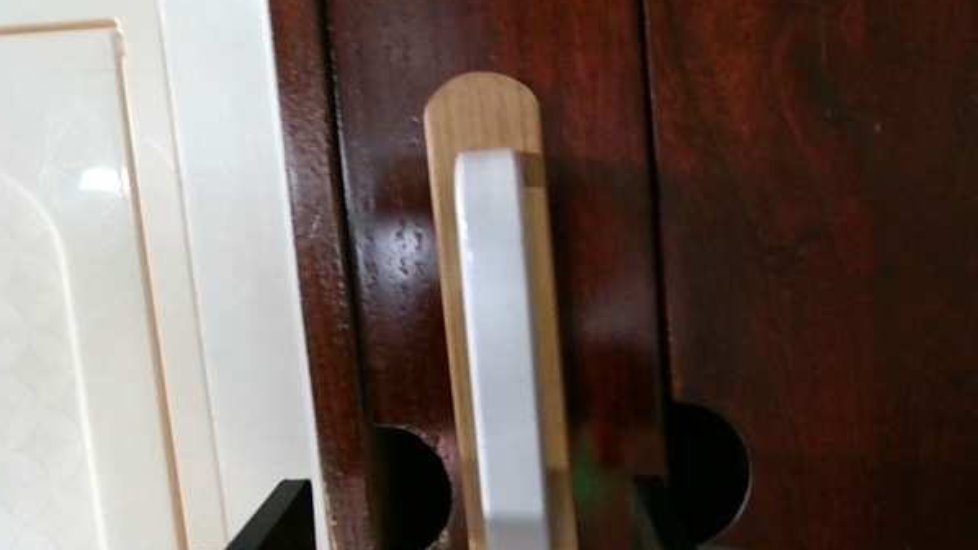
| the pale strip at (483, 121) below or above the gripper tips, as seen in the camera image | Above. |
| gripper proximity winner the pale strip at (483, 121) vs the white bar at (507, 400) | The white bar. |
